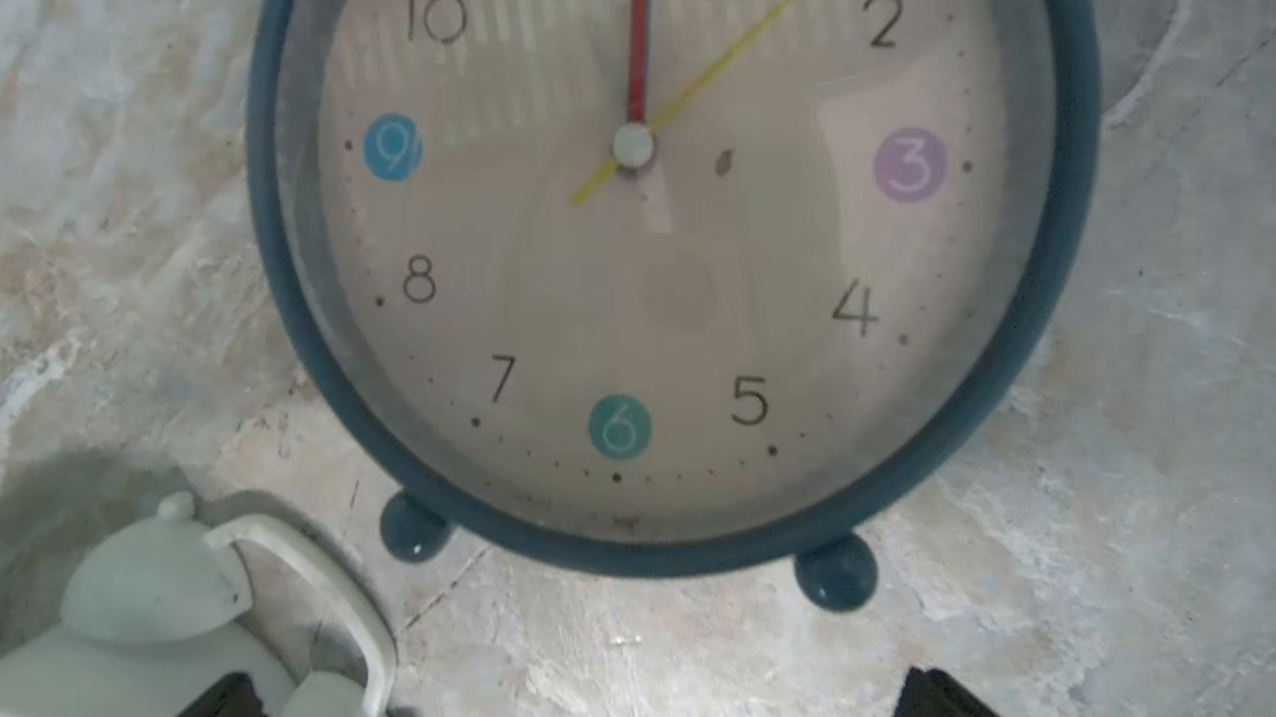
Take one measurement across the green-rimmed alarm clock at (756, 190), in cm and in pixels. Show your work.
True size ≈ 14.2 cm
Edges: (251, 190), (1089, 190)
Apparent size = 1089 − 251 = 838 px
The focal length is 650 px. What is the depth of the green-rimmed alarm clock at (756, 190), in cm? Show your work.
Depth = focal length × true size ÷ apparent size = 650 × 14.2 ÷ 838 = 11.0 cm
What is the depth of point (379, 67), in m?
0.124
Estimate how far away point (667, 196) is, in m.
0.119
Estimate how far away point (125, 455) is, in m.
0.160
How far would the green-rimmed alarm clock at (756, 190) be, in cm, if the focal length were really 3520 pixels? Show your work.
Depth = focal length × true size ÷ apparent size = 3520 × 14.2 ÷ 838 = 59.6 cm
